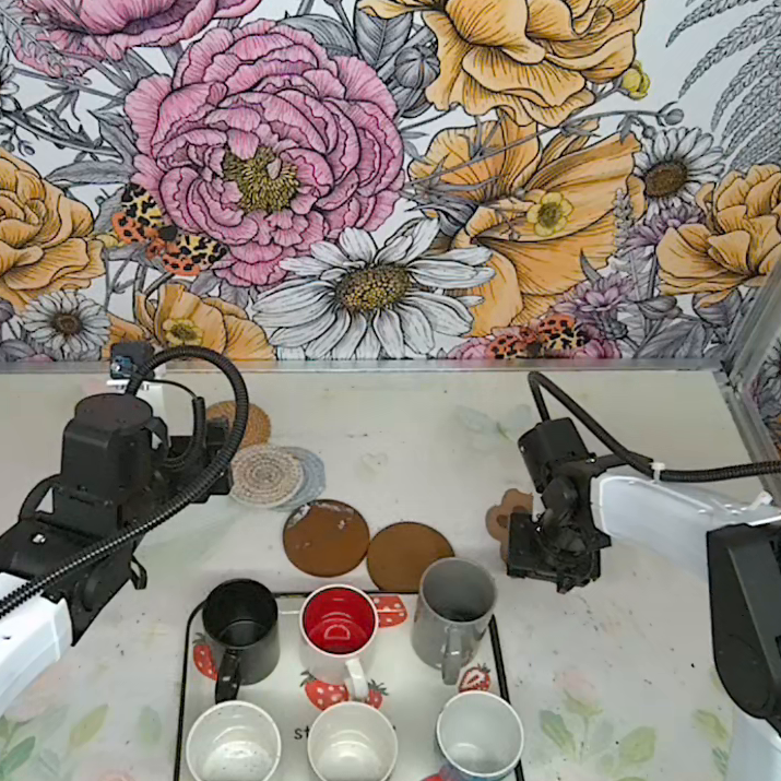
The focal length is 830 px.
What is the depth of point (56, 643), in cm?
54.7
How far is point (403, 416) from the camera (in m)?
1.192
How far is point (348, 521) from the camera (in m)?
1.059
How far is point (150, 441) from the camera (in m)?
0.620
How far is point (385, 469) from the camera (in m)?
1.133
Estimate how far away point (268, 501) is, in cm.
107.7
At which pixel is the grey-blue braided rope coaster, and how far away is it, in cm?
(314, 465), 112.2 cm
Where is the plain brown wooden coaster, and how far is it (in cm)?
(399, 554), 103.2 cm
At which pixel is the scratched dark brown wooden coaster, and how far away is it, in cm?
(327, 537), 104.1 cm
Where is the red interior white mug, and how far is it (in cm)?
(338, 624), 95.2 cm
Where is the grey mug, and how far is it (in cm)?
(456, 598), 88.7 cm
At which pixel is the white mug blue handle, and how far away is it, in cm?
(472, 724), 87.3 cm
